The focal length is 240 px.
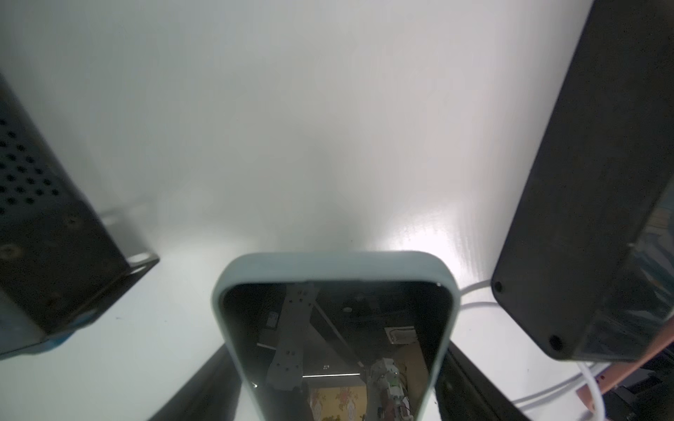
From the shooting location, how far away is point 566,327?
93 millimetres

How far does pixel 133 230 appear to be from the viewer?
12.3 centimetres

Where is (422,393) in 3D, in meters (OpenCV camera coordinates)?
(0.033, 0.067, 0.091)

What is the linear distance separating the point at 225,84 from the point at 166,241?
83 millimetres

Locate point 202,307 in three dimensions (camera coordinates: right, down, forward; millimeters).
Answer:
(-79, 55, 139)

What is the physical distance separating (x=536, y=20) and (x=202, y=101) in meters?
0.14

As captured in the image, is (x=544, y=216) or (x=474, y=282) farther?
(x=474, y=282)

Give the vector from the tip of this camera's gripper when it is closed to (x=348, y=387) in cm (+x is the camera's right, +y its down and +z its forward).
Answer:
(0.5, 1.8, 0.1)

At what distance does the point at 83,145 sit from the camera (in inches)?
4.30

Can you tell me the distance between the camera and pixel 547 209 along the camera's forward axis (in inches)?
4.15

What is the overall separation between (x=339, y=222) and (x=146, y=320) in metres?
0.13

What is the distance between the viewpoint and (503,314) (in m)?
0.14

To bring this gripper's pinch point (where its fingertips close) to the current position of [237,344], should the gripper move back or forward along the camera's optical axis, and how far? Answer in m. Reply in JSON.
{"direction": "back", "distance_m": 0.021}

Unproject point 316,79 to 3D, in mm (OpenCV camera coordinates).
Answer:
(-9, -52, 102)

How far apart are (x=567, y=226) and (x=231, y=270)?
12.7 cm

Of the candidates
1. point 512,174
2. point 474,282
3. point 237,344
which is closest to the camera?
point 237,344

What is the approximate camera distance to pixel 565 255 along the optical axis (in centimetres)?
9.5

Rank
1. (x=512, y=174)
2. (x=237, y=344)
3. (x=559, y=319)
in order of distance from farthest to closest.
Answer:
1. (x=512, y=174)
2. (x=559, y=319)
3. (x=237, y=344)

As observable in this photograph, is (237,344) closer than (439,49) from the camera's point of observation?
Yes

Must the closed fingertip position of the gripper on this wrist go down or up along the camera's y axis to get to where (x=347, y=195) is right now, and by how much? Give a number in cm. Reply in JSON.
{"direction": "up", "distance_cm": 5.7}

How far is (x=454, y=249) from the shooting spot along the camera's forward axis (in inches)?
5.09

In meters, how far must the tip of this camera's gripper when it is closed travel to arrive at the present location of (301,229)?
0.05

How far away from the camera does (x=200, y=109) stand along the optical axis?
4.14 inches

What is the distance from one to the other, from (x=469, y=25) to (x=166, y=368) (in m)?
0.24

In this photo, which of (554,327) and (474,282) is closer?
(554,327)

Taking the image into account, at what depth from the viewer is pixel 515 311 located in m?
0.12
